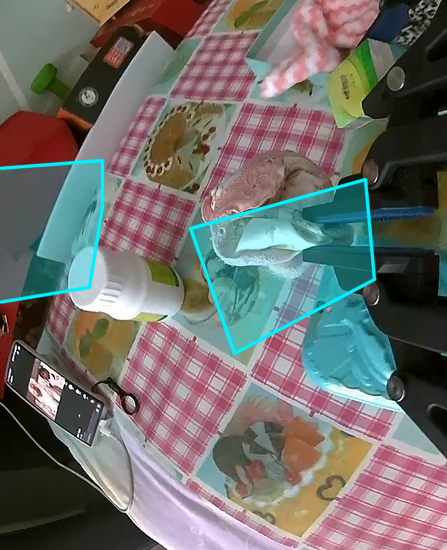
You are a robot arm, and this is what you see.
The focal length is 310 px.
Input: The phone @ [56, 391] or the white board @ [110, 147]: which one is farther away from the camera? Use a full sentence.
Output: Measured from the camera, the farther of the phone @ [56, 391] and the white board @ [110, 147] is the white board.
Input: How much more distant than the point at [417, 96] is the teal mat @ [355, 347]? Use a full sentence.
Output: Behind the point at [417, 96], at a greater camera distance, sits the teal mat @ [355, 347], by 7.9 centimeters.
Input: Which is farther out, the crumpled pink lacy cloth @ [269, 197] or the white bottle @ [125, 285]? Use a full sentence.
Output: Checking the crumpled pink lacy cloth @ [269, 197] against the white bottle @ [125, 285], the farther from the camera turns out to be the white bottle.
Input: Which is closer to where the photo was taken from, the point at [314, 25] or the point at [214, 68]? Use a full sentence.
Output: Between the point at [314, 25] and the point at [214, 68], the one that comes first in depth is the point at [314, 25].
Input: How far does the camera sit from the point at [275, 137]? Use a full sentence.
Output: Looking through the camera, the point at [275, 137] is about 27.0 centimeters away.
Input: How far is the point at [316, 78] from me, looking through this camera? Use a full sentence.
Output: The scene depth at the point at [316, 78] is 23.5 centimeters.
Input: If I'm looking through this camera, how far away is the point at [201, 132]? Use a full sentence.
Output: The camera is separated from the point at [201, 132] by 31.9 centimeters.
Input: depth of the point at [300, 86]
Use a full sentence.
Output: Measured from the camera, the point at [300, 86] is 26.4 centimeters away.
